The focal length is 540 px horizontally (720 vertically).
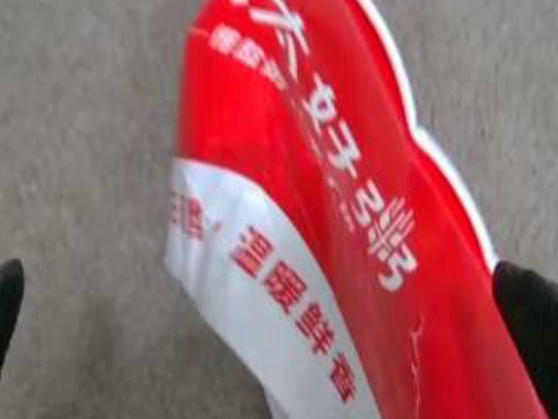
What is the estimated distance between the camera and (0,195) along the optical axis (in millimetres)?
142

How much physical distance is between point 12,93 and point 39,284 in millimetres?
41

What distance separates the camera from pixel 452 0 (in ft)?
0.597

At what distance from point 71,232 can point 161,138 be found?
3.3 cm

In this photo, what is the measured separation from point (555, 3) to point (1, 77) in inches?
6.88

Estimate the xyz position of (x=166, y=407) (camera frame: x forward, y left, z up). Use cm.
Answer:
(15.1, 3.3, -4.3)

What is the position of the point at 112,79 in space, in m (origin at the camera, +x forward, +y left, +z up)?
(0.152, 0.048, 0.028)

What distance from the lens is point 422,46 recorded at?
0.179 m

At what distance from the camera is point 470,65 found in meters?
0.183

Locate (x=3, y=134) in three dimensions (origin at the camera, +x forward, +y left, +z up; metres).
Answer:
(0.143, 0.076, 0.016)

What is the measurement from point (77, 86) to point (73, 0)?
0.018m

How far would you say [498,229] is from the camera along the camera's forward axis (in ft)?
0.600

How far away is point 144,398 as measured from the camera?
149mm

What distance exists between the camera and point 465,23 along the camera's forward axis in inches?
7.20

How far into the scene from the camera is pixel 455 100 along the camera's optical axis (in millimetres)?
181

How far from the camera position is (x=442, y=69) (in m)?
0.180
